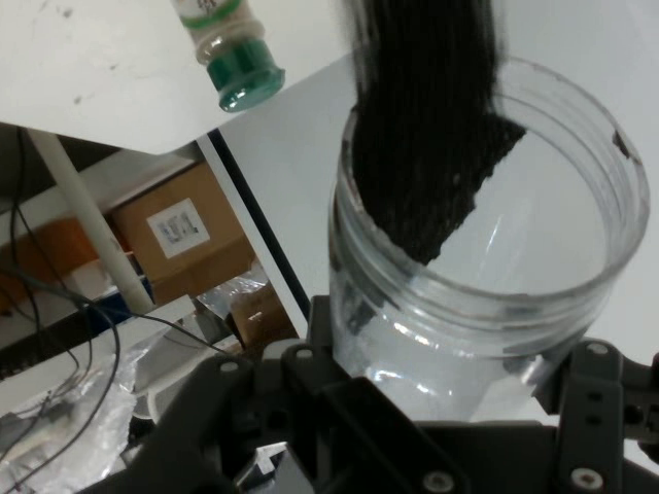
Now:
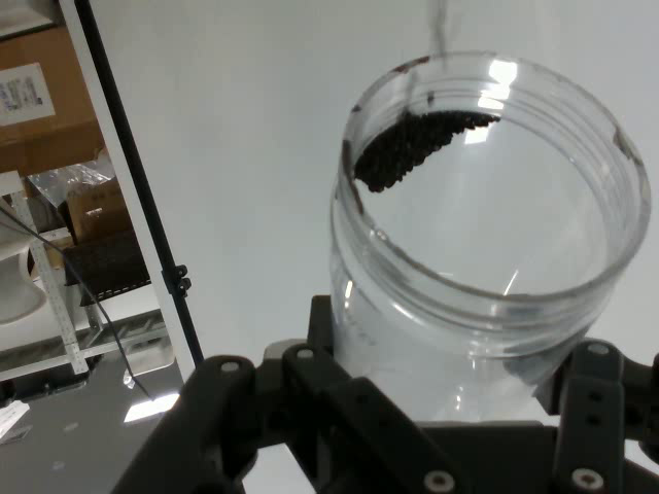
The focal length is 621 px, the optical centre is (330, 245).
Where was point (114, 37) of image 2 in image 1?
[248, 161]
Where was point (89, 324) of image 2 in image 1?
hidden
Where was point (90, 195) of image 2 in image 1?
[249, 302]
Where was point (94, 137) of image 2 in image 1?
[245, 250]
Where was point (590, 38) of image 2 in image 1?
out of view
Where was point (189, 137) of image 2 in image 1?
[327, 231]
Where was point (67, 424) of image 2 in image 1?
out of view
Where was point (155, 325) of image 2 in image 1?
hidden
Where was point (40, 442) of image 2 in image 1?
out of view
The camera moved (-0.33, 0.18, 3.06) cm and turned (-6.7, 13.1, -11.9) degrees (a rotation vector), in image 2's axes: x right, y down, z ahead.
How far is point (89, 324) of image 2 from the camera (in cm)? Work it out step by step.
In image 1: hidden, so can't triangulate
Depth by eye ≈ 225.4 cm
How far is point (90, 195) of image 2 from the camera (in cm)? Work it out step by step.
In image 1: (249, 302)
Lens distortion: small
With the camera's turn undone = (249, 302) rotated by (6.7, -13.1, 11.9) degrees = (96, 196)
Shift in x = 96 - 90 = 6 px, too small to triangulate
Depth by eye ≈ 150.8 cm
